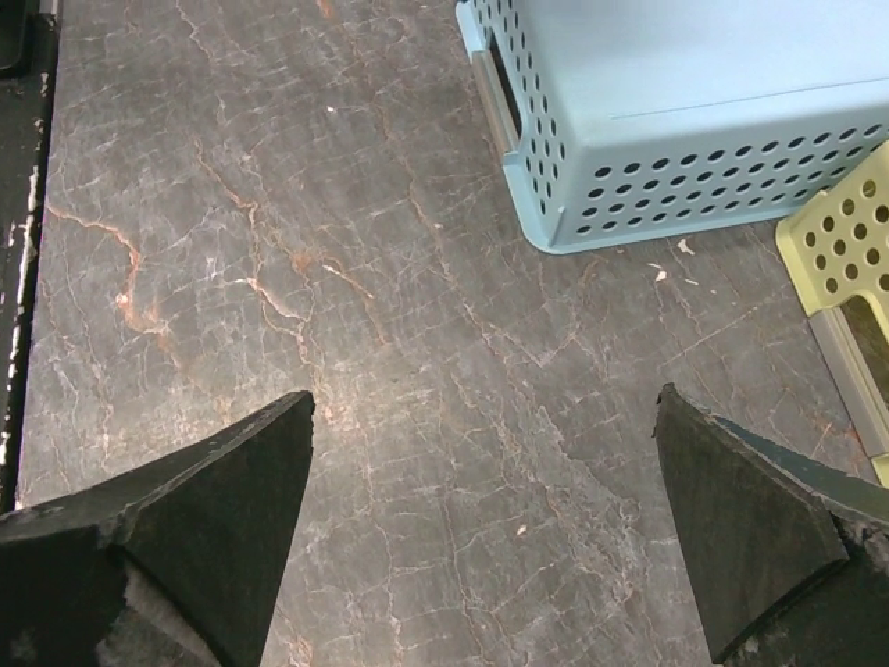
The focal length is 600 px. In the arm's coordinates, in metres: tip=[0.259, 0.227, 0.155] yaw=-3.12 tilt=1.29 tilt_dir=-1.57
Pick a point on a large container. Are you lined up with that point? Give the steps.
Large container: at (682, 111)
Where the gripper would land if lowered straight down: (458, 493)
Offset right in the image: about 0.095 m
Offset up in the image: about 0.159 m
Image right, in the arm's axes = (cos(yaw), sin(yaw)) = (cos(-3.12), sin(-3.12)) = (-1.000, -0.022)
Image up, in the arm's axes = (-sin(yaw), cos(yaw)) = (0.022, -1.000)
Move = offset right * image right + offset up * image up = 0.095 * (-1.000, -0.022) + 0.159 * (0.022, -1.000) = (-0.092, -0.161) m
New position = tip + move = (0.259, 0.227) + (-0.092, -0.161) = (0.167, 0.066) m
Length of the move = sqrt((-0.092)^2 + (-0.161)^2) = 0.185 m
Lined up (within 0.02 m)? 0.185 >= 0.02, so no
